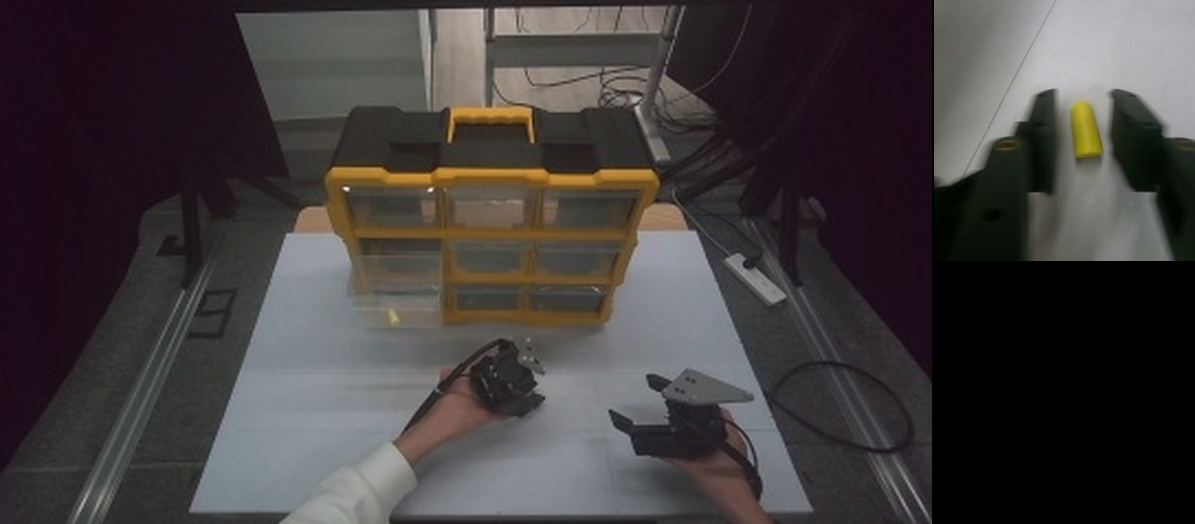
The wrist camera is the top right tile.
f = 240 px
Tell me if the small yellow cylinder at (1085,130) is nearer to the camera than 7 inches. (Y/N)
Y.
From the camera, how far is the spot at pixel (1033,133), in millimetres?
73 millimetres.
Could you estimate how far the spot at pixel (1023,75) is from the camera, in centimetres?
11.4 centimetres.
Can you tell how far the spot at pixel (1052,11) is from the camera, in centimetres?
12.3 centimetres.
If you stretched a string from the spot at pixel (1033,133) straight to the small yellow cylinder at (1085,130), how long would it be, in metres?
0.030 metres.
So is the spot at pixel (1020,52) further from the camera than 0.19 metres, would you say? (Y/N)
N.
